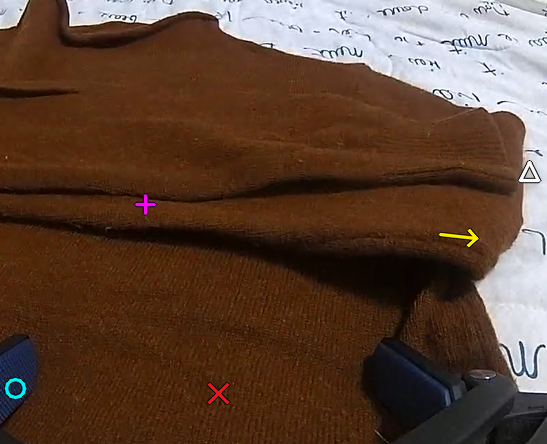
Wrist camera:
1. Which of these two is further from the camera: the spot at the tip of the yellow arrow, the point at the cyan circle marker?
The spot at the tip of the yellow arrow.
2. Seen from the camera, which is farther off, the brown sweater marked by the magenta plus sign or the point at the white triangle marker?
The point at the white triangle marker.
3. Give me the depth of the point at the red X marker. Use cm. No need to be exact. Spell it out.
Twelve centimetres.
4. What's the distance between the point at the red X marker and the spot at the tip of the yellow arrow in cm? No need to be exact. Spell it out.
Ten centimetres.
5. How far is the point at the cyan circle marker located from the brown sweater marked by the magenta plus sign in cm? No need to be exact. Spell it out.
Nine centimetres.
